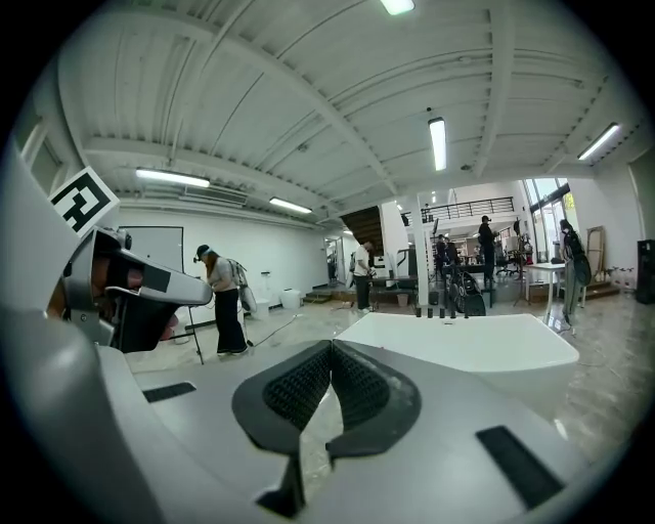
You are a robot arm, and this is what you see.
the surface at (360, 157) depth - 2.435 meters
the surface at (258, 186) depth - 3.003 meters
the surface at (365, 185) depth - 3.378 meters
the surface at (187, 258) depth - 2.650 meters
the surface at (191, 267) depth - 2.708 meters
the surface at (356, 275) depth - 3.367 meters
